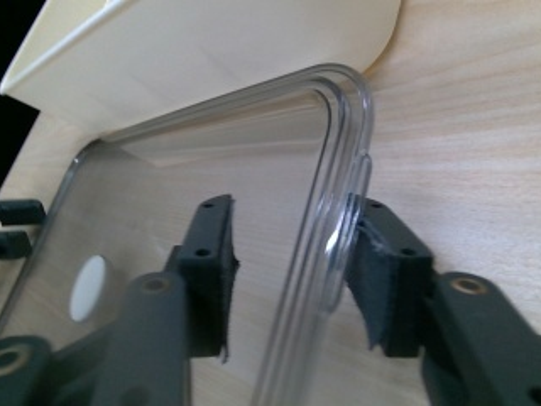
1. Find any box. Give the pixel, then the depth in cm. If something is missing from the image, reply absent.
column 195, row 49, 14.6 centimetres
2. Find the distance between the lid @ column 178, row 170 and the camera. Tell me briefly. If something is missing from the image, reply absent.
I'd say 20.8 centimetres.
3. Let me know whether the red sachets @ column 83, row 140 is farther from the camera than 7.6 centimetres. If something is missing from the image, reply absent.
absent
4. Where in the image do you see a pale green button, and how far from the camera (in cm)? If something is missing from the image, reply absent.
absent
